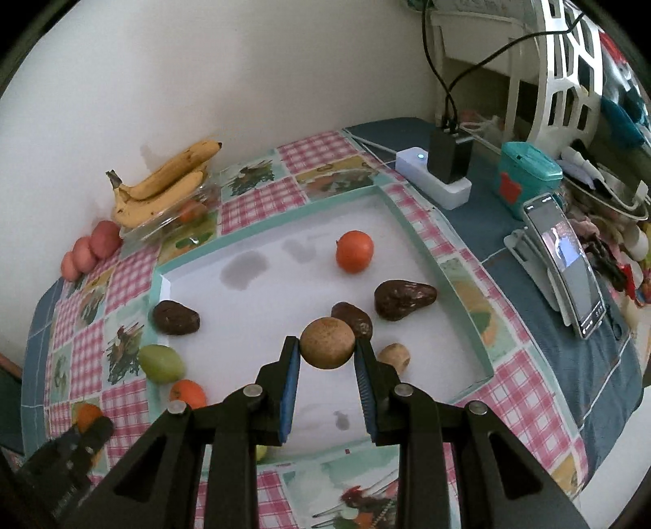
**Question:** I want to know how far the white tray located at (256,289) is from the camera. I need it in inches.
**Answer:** 9.9 in.

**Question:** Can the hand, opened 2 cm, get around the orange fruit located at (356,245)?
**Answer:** No.

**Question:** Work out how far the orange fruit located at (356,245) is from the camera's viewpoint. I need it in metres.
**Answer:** Around 0.217 m.

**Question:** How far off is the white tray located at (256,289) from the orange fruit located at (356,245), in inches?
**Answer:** They're about 4.4 in apart.

